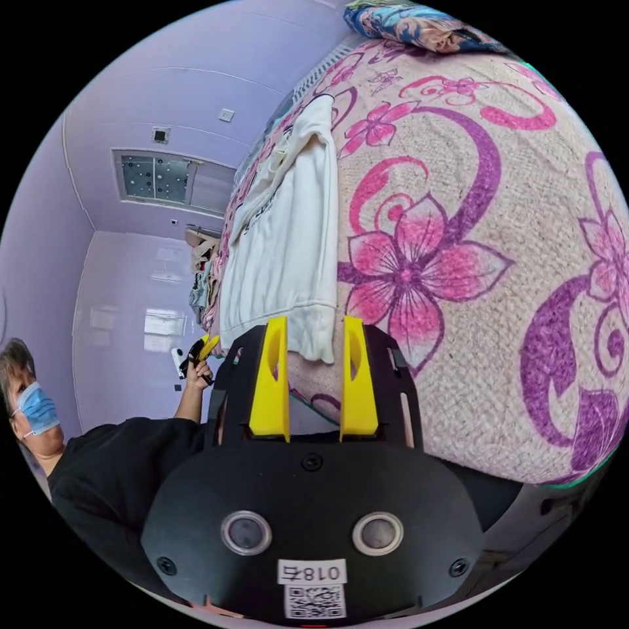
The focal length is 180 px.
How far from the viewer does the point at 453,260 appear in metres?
0.093

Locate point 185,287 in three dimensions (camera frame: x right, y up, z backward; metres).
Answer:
(-1.822, 0.470, -2.156)

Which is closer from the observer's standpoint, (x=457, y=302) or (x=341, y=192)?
(x=457, y=302)

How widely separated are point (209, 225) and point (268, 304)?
2364 millimetres

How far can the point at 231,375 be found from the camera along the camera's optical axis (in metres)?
0.078

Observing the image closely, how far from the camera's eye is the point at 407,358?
11.7 centimetres

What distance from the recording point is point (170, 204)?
144.5 centimetres

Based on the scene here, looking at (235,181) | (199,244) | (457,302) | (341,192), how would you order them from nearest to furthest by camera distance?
1. (457,302)
2. (341,192)
3. (235,181)
4. (199,244)

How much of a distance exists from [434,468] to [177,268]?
298.1 cm

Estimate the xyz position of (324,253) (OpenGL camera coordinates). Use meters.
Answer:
(0.007, 0.066, -0.172)

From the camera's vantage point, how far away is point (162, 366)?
1835 millimetres

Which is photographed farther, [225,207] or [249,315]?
[225,207]

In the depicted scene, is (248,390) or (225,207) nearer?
(248,390)

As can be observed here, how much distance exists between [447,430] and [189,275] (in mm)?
2926

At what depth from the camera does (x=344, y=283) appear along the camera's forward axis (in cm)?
16.7

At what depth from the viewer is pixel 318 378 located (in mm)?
191

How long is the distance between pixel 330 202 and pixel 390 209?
74mm

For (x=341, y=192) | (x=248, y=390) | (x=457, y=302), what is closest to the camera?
(x=248, y=390)

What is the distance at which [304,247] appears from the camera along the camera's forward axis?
213 mm

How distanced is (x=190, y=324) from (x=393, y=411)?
8.874ft

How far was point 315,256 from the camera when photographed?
0.191 m

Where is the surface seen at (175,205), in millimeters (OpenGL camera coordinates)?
(-1605, 1321, -1477)

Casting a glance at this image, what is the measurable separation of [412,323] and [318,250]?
0.122 meters
